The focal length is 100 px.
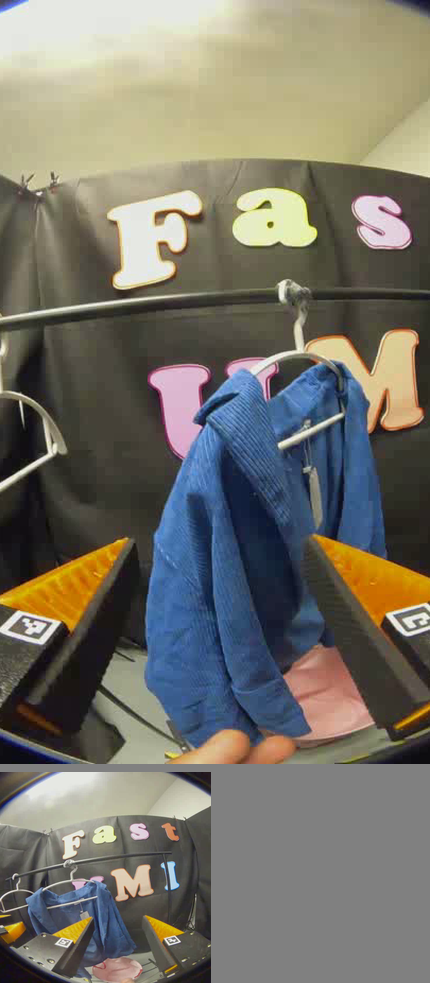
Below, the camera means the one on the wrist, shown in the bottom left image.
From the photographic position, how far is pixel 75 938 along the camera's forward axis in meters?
0.079

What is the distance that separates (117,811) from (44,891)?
1.481 meters

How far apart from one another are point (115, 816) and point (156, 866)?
78.7 cm

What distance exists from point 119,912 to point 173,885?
57.8 centimetres

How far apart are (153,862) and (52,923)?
872mm

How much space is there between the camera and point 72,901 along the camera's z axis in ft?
1.247

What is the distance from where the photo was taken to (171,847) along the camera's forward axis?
2.391 feet

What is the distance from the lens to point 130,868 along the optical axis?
0.789 meters

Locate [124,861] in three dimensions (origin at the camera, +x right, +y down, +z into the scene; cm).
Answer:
(16.5, -16.4, 80.4)

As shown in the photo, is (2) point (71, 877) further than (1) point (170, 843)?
No

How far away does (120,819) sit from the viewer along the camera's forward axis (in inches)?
33.72

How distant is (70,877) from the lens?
863 millimetres

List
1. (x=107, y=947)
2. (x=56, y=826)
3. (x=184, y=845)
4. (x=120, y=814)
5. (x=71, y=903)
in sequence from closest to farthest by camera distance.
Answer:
(x=71, y=903)
(x=107, y=947)
(x=184, y=845)
(x=56, y=826)
(x=120, y=814)

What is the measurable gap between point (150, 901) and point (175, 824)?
1.088m

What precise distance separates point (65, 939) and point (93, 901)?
380mm

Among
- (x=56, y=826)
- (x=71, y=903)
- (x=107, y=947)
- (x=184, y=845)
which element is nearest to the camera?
(x=71, y=903)

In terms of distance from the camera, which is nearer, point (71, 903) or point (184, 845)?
point (71, 903)

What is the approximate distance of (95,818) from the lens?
3.076ft

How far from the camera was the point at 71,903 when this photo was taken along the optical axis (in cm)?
36.1

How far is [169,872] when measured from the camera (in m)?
0.706

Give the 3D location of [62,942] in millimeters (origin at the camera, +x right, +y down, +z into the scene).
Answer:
(-45, 68, 61)

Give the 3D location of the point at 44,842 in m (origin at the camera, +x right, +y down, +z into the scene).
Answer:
(-0.800, -0.511, 0.931)

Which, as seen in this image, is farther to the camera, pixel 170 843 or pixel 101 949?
pixel 170 843
